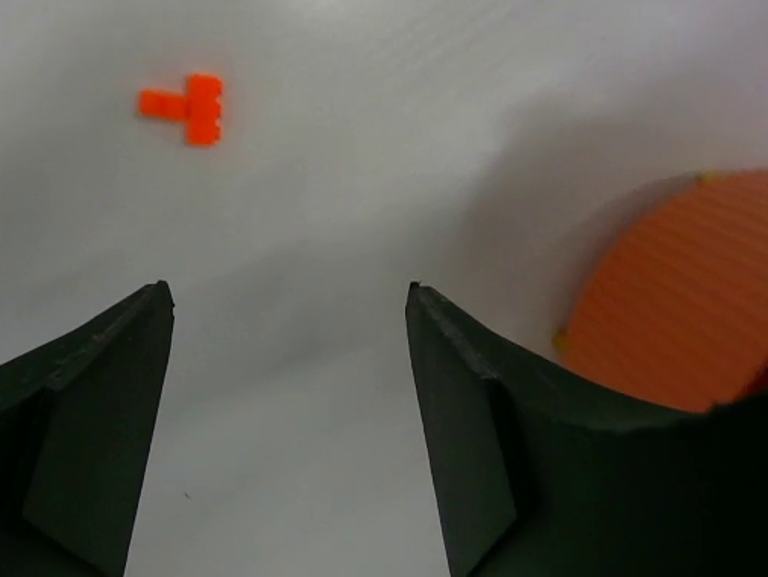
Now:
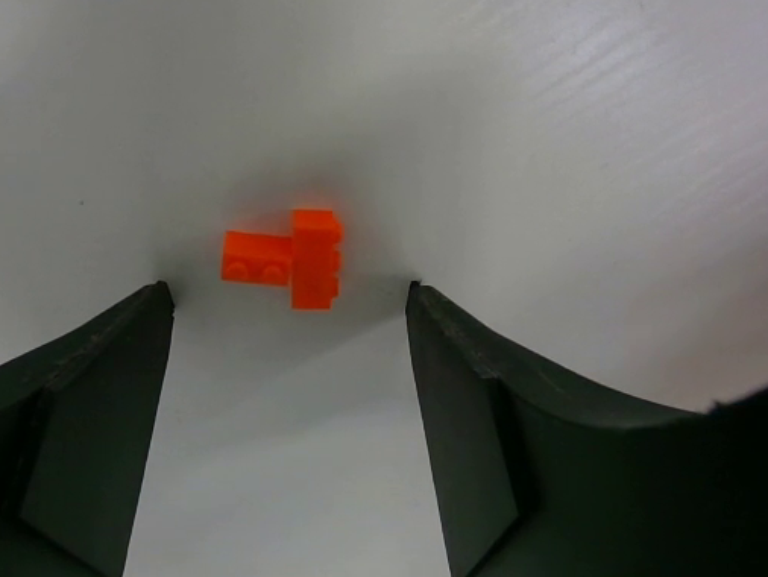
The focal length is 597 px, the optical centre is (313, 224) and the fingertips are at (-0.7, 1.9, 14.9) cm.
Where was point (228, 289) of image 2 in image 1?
[141, 126]
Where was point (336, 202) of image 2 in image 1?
[218, 71]
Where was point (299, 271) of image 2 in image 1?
[191, 115]
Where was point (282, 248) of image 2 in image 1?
[180, 101]
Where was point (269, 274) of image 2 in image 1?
[170, 117]
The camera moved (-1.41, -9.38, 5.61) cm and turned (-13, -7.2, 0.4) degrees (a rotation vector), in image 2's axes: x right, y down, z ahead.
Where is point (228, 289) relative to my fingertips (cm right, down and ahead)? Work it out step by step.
In image 1: (141, 126)
Lens distortion: small
Corrected for the turn = (141, 126) rotated by (13, 7.2, -0.4) degrees = (210, -15)
Shift in y = -15 - 289 = -304 px
Pixels from centre = -15 - 224 = -239 px
Depth = (focal length * move down - pixels from centre * move ahead) / shift = (597 * (-9.38) - (-239) * 5.61) / (-304) = (-5599.86 - (-1340.79)) / (-304) = -4259.07 / (-304) = 14.0 cm
Right of the camera = (x - centre x) * depth / focal length = (228 - 313) * 14.0 / 597 = -2.0 cm
Down from the camera = (y - centre y) * depth / focal length = (289 - 224) * 14.0 / 597 = 1.5 cm
From the fingertips = (right, down, depth) - fingertips = (-2.0, 1.5, 14.0) - (-0.7, 1.9, 14.9) = (-1.3, -0.4, -0.9) cm
Between the fingers? yes
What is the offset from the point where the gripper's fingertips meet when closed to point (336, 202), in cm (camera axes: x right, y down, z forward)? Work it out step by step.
In image 1: (218, 71)
Lens distortion: small
Corrected for the turn = (218, 71) rotated by (13, 7.2, -0.4) degrees = (287, -82)
Shift in y = -82 - 202 = -284 px
Pixels from centre = -82 - 224 = -306 px
Depth = (focal length * move down - pixels from centre * move ahead) / shift = (597 * (-9.38) - (-306) * 5.61) / (-284) = (-5599.86 - (-1716.66)) / (-284) = -3883.2 / (-284) = 13.7 cm
Right of the camera = (x - centre x) * depth / focal length = (336 - 313) * 13.7 / 597 = 0.5 cm
Down from the camera = (y - centre y) * depth / focal length = (202 - 224) * 13.7 / 597 = -0.5 cm
From the fingertips = (right, down, depth) - fingertips = (0.5, -0.5, 13.7) - (-0.7, 1.9, 14.9) = (1.2, -2.4, -1.2) cm
Between the fingers? no
